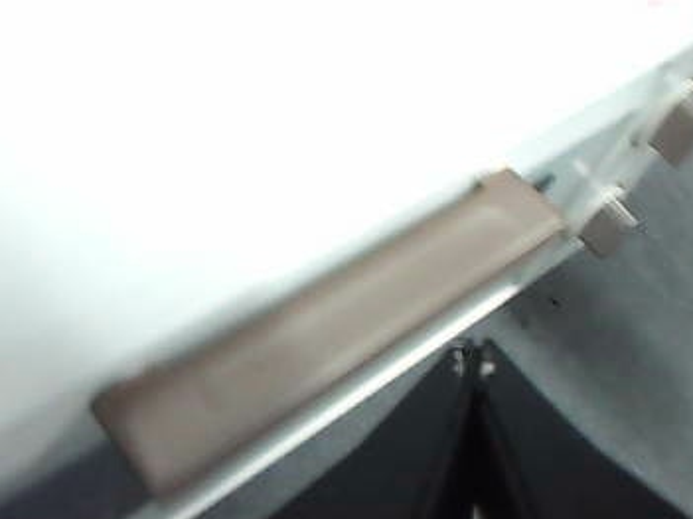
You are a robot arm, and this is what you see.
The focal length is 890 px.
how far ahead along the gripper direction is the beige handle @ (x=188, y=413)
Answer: 6.6 centimetres in the pointing direction.
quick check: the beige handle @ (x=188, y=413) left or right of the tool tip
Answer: Left, no doubt.
